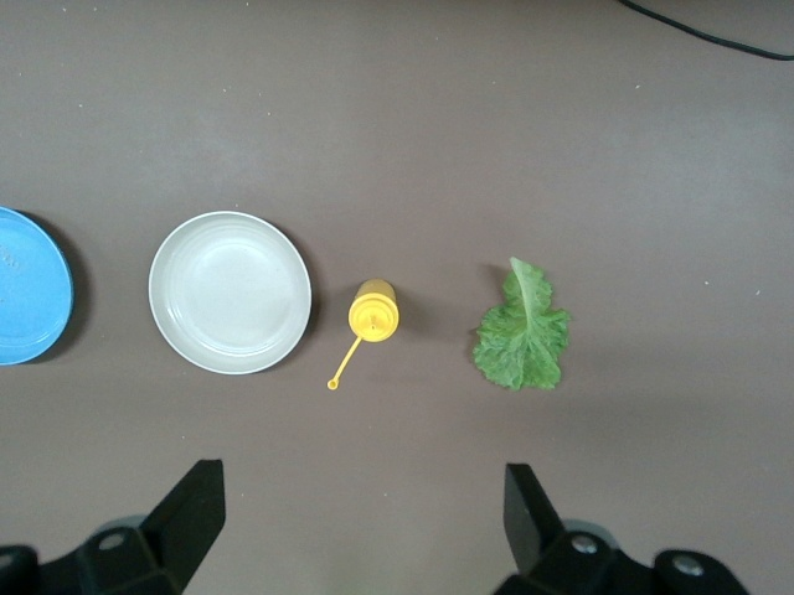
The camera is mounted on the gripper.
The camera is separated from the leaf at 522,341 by 58.0 centimeters.
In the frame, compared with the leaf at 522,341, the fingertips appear lower.
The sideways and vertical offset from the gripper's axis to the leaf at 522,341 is 16.3 centimeters right and 3.9 centimeters down.
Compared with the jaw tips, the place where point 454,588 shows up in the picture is lower.
